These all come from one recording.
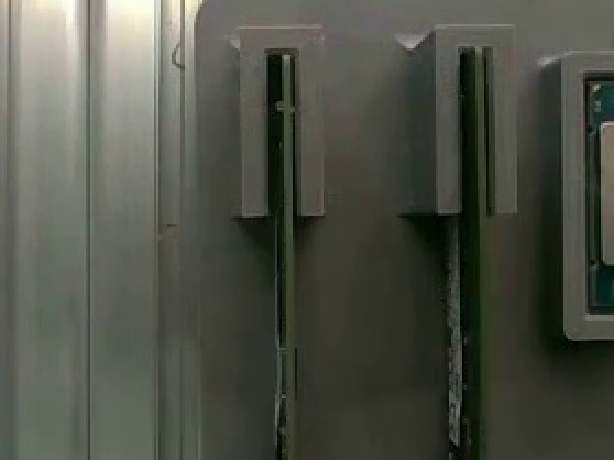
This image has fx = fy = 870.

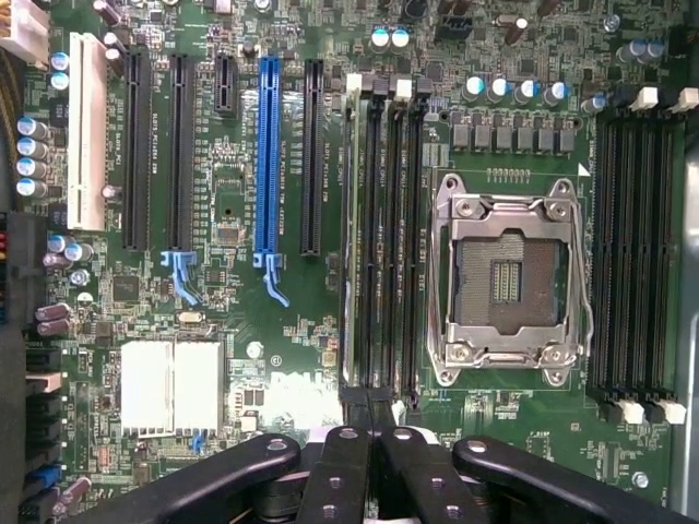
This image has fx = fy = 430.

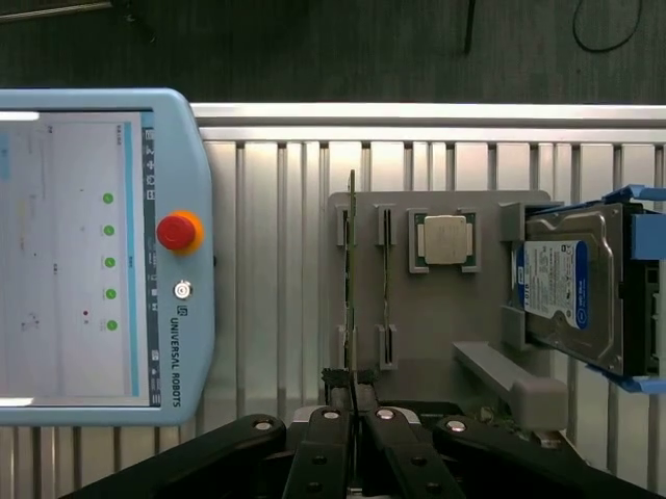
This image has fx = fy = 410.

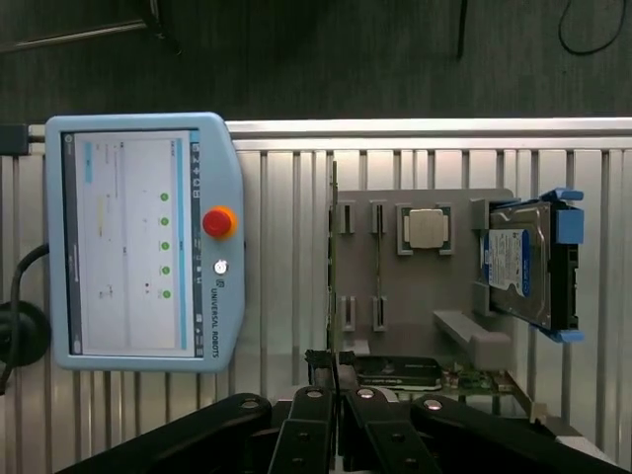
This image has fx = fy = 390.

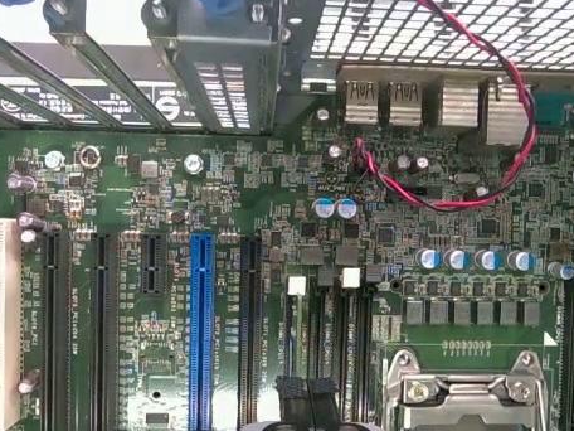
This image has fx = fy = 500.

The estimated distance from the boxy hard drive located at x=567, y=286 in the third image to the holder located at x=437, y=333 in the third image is 12.8 centimeters.
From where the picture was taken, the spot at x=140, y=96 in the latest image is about 15.7 centimeters away.
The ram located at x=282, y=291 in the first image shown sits 16.8 centimeters from the camera.
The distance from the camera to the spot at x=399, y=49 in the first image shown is 18.4 centimeters.
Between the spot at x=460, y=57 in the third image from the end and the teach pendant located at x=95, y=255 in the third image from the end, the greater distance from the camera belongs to the spot at x=460, y=57 in the third image from the end.
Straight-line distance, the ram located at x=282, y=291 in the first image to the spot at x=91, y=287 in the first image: 4.8 centimeters.
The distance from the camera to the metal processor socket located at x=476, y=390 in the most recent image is 21.1 centimeters.
